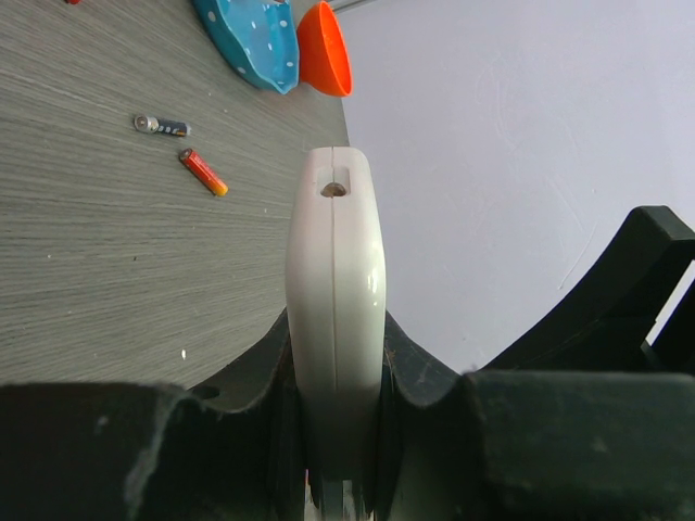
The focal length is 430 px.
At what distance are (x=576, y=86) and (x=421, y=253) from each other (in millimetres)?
367

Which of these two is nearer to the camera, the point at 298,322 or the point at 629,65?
the point at 298,322

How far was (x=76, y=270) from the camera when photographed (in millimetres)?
193

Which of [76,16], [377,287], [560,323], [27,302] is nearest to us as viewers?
[377,287]

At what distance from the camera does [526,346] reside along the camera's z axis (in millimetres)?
157

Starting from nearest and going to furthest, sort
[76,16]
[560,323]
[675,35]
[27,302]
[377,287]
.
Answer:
[377,287]
[560,323]
[27,302]
[76,16]
[675,35]

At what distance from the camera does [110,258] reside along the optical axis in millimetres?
213

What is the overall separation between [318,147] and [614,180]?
1.557 ft

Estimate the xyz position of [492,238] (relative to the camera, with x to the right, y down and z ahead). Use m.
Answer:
(0.245, -0.042, 0.723)

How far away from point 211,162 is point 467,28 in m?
0.606

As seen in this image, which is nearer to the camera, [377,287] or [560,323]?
[377,287]

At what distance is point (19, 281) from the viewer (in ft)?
0.551

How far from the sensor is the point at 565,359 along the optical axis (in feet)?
0.482

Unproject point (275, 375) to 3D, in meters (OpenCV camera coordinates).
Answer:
(-0.014, 0.022, 0.082)

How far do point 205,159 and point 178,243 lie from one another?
78 millimetres

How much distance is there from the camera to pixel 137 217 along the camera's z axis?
236 mm

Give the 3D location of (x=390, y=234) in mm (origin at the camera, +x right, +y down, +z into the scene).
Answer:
(75, -50, 768)

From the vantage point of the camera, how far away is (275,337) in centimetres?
10.5

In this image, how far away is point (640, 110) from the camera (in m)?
0.661

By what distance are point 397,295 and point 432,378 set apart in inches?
27.26

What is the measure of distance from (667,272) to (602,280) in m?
0.018

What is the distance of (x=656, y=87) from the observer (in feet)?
2.147

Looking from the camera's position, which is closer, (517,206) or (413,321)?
(517,206)
